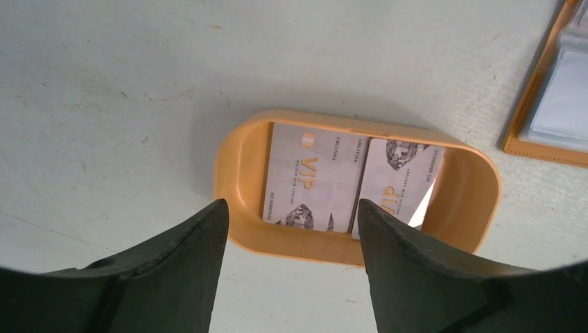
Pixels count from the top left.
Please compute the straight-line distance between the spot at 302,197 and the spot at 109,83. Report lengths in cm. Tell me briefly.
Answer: Roughly 17.0 cm in a straight line.
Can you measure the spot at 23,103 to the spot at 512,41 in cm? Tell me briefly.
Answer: Close to 36.3 cm.
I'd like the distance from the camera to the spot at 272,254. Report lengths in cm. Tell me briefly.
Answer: Depth: 21.7 cm.
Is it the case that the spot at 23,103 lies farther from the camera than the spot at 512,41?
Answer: yes
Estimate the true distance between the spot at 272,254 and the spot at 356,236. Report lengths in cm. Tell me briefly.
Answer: I'd say 7.1 cm.
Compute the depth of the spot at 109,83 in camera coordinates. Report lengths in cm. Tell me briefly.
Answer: Looks like 22.3 cm.
